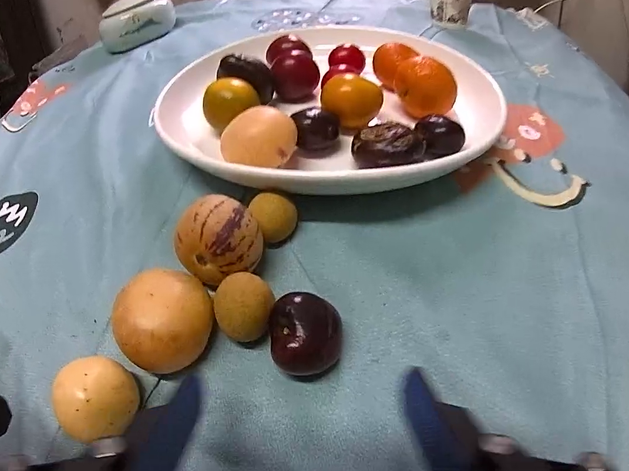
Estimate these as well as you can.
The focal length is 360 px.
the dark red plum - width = 28 millimetres
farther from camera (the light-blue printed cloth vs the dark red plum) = the light-blue printed cloth
